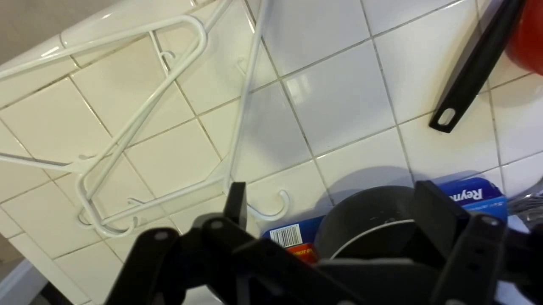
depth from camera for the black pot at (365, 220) 0.309 meters
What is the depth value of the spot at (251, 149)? 0.405 meters
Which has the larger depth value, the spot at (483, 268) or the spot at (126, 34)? the spot at (126, 34)
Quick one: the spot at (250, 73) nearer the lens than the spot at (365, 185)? yes
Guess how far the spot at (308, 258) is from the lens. 0.398 meters
